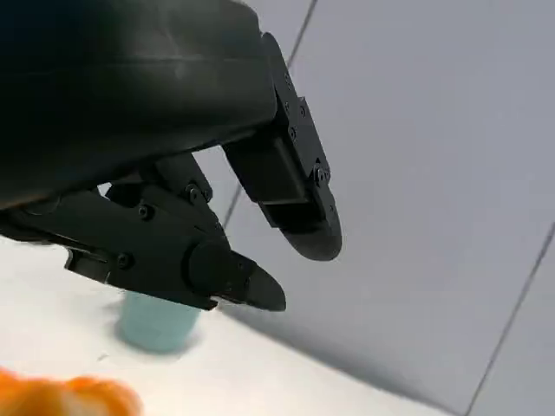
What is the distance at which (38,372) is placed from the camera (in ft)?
0.77

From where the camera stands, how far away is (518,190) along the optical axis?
1.316ft

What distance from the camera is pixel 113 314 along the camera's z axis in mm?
344

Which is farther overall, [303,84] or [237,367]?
[303,84]

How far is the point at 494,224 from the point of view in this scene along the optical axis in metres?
0.41

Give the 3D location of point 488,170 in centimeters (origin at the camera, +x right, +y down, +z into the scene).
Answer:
(24.8, -4.7, 40.7)

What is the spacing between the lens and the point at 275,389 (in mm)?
332

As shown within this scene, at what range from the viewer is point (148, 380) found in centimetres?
27.3

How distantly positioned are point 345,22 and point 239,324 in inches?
16.17

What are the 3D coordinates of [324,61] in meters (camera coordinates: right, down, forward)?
(0.054, -0.189, 0.432)

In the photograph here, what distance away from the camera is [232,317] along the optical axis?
0.46 metres

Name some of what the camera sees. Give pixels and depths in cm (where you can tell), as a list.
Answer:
- bun (70, 398)
- mug (157, 321): 30.5 cm

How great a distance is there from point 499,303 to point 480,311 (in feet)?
0.07

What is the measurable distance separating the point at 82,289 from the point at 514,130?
0.53m

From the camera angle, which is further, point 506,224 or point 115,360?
point 506,224

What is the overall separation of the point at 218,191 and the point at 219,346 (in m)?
0.20

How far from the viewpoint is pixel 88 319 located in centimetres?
32.1
